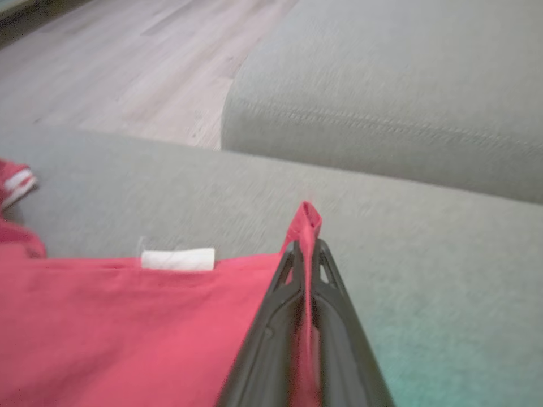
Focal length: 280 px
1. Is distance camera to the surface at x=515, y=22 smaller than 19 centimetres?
No
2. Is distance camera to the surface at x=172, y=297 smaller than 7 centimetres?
No
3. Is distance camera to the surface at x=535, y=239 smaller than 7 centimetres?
No
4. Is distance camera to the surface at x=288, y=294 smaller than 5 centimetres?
No
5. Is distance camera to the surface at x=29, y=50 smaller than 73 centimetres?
No
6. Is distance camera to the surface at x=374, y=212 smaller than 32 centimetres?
Yes
